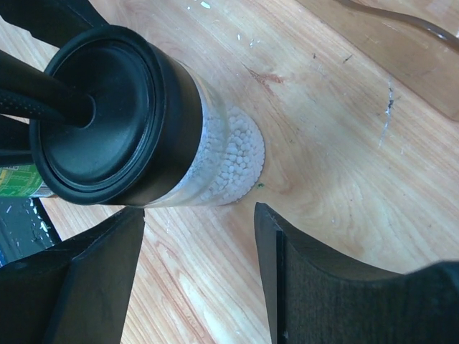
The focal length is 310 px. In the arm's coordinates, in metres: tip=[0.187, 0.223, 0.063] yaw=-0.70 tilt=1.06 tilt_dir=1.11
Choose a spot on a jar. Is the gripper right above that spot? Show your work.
Jar: at (145, 122)
Where the gripper would land: (197, 210)
Gap right in the picture ≈ 0.013 m, after correcting for the viewing angle (in raw pixels, the point is left of the landing spot)
Gap up in the picture ≈ 0.025 m
Picture right, in the arm's axes = (cos(yaw), sin(yaw)) = (cos(-0.70), sin(-0.70)) = (0.765, -0.644)
Picture up, in the arm's axes = (-sin(yaw), cos(yaw)) = (0.644, 0.765)
Move = gap right * picture right + gap up * picture up = 0.013 * (0.765, -0.644) + 0.025 * (0.644, 0.765) = (0.026, 0.011) m
Goal = tip + move = (0.187, 0.223) + (0.026, 0.011) = (0.213, 0.234) m
Distance to move = sqrt(0.026^2 + 0.011^2) = 0.028 m
Lined up (within 0.02 m)? 0.028 >= 0.02, so no
